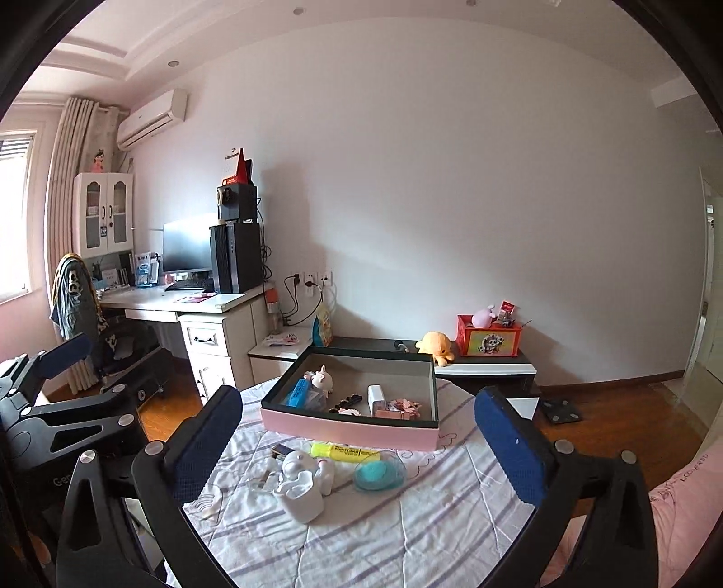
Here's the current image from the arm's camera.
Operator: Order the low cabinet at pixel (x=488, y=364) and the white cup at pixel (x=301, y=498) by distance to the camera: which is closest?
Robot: the white cup
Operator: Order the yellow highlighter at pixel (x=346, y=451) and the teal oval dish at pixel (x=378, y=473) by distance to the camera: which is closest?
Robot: the teal oval dish
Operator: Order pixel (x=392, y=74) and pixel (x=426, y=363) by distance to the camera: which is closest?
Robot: pixel (x=426, y=363)
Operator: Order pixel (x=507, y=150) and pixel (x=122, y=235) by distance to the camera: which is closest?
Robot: pixel (x=507, y=150)
